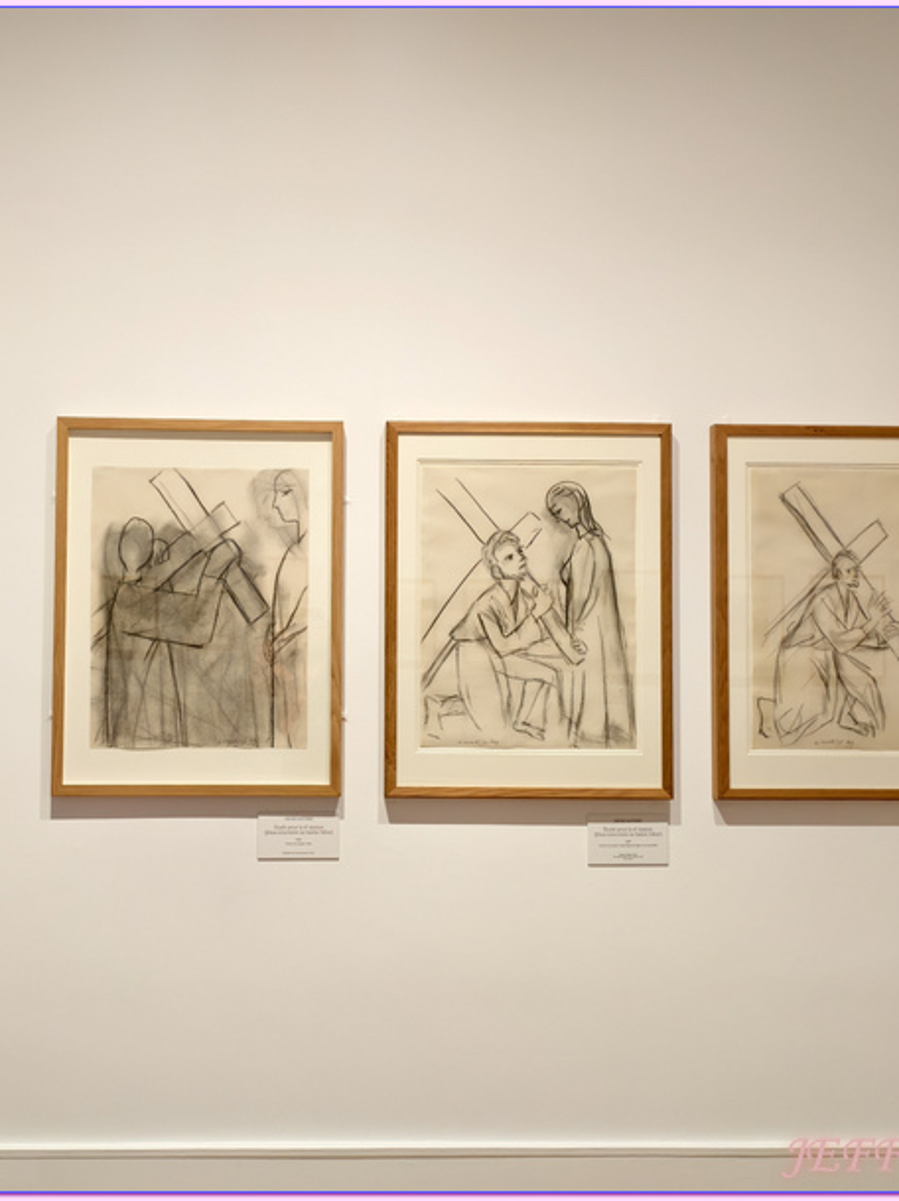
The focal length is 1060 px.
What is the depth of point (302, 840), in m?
2.402
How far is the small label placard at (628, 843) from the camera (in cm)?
243.4
